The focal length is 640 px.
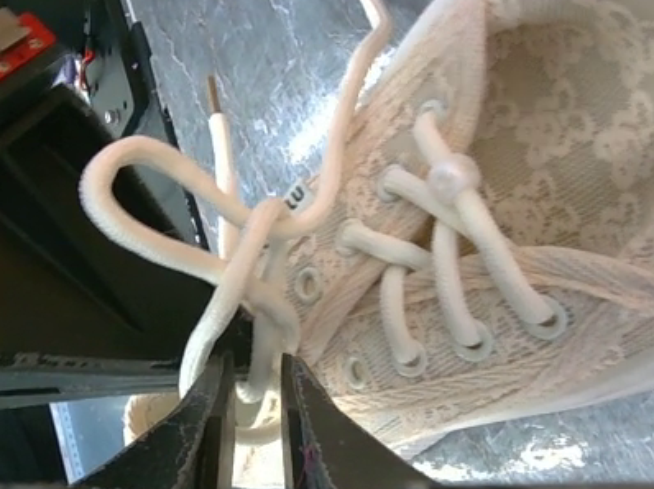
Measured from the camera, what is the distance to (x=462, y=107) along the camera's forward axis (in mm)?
129

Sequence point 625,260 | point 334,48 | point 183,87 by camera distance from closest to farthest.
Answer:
point 625,260, point 334,48, point 183,87

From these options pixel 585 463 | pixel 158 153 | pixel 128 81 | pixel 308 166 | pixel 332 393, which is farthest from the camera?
pixel 128 81

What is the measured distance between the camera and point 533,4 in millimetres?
117

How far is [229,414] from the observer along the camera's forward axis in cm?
11.4

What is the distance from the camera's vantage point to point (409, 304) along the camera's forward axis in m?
0.139

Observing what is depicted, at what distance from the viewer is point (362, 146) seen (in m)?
0.153

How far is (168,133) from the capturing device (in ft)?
1.222

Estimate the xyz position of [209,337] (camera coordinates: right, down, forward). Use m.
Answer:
(-0.025, 0.020, 0.135)

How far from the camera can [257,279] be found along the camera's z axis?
0.467ft

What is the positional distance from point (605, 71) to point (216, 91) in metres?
0.218

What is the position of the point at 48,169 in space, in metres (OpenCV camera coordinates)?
(-0.061, -0.017, 0.137)

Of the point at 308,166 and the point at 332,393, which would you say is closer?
the point at 332,393

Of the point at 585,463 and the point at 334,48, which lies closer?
the point at 585,463

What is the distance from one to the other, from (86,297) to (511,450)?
0.134 meters

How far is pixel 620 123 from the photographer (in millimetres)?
122

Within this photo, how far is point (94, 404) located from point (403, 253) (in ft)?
1.796

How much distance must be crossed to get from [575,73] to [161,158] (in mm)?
83

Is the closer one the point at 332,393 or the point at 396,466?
the point at 396,466

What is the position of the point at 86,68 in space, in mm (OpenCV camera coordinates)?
(-169, -124, 442)

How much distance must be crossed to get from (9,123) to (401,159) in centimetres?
8.2

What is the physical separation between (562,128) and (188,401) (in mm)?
89

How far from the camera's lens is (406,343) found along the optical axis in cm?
13.8
